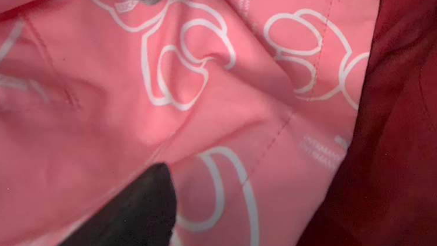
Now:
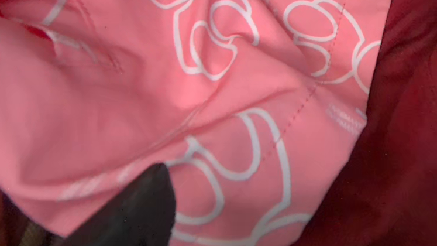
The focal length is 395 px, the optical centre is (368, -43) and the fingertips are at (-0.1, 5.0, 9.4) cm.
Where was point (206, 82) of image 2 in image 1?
[175, 113]
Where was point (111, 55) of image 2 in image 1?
[68, 91]
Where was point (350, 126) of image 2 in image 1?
[327, 159]
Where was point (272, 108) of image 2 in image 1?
[239, 145]
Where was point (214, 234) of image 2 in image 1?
out of view
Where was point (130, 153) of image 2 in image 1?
[84, 203]
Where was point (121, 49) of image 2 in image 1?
[82, 82]
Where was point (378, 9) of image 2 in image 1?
[365, 18]
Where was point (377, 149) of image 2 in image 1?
[365, 172]
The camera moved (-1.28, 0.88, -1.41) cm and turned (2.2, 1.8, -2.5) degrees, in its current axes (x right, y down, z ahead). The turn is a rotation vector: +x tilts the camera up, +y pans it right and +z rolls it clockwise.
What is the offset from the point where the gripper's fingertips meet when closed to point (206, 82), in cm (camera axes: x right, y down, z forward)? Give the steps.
Match in image 1: (175, 113)
Lens distortion: small
With the camera's turn undone = (175, 113) rotated by (-2.2, -1.8, 2.5) degrees = (149, 124)
Parallax in x = 149 − 206 = -57 px
Pixels from centre = 149 − 368 = -219 px
Depth = (focal length × move right − pixels from centre × move ahead) ÷ parallax = (395 × (-1.28) − (-219) × (-1.41)) ÷ (-57) = (-505.6 − 308.79) ÷ (-57) = -814.39 ÷ (-57) = 14.3 cm
Right of the camera ≈ -5.9 cm
Down from the camera ≈ 4.2 cm
Offset = (right, down, depth) − fingertips = (-5.9, 4.2, 14.3) − (-0.1, 5.0, 9.4) = (-5.8, -0.8, 4.9) cm
Would the fingertips close on that exact spot? no
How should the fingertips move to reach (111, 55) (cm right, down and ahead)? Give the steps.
Match in image 1: (68, 91)
Lens distortion: small
With the camera's turn undone = (68, 91) rotated by (-2.2, -1.8, 2.5) degrees = (37, 98)
Parallax in x = 37 − 111 = -74 px
Pixels from centre = 37 − 368 = -331 px
Depth = (focal length × move right − pixels from centre × move ahead) ÷ parallax = (395 × (-1.28) − (-331) × (-1.41)) ÷ (-74) = (-505.6 − 466.71) ÷ (-74) = -972.31 ÷ (-74) = 13.1 cm
Right of the camera ≈ -8.6 cm
Down from the camera ≈ 3.0 cm
Offset = (right, down, depth) − fingertips = (-8.6, 3.0, 13.1) − (-0.1, 5.0, 9.4) = (-8.5, -2.0, 3.7) cm
Would the fingertips close on that exact spot? no
